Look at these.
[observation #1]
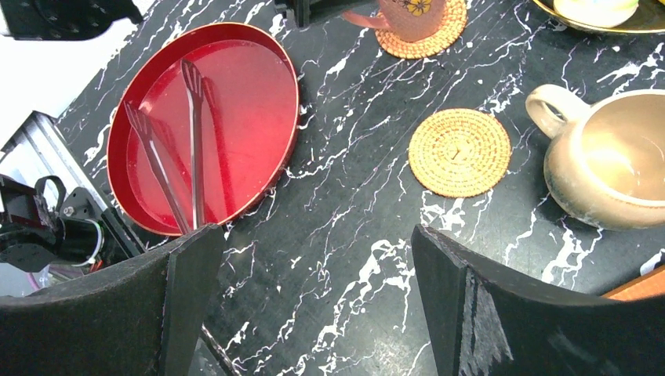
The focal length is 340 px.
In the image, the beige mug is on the right.
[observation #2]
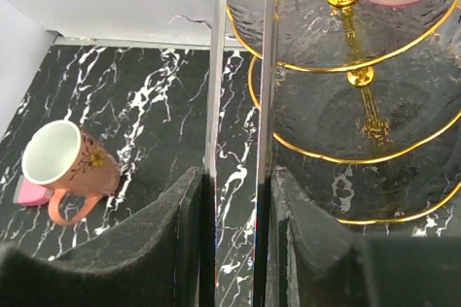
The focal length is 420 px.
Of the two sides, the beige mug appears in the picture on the left.
